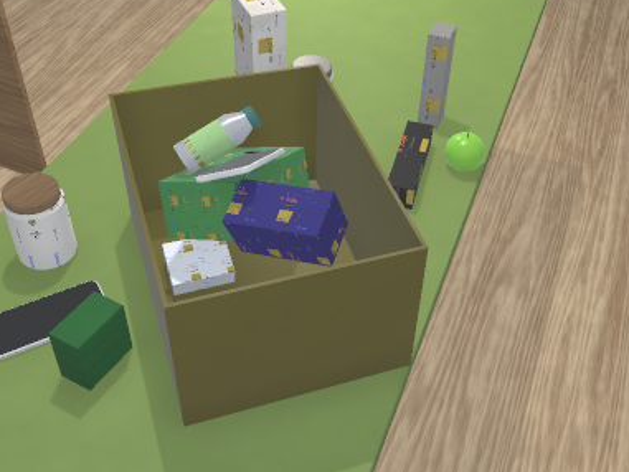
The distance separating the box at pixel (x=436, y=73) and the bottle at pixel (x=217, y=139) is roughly 0.47 m.
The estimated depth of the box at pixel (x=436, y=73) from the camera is 1.39 m.
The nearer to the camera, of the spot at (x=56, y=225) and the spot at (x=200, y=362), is the spot at (x=200, y=362).
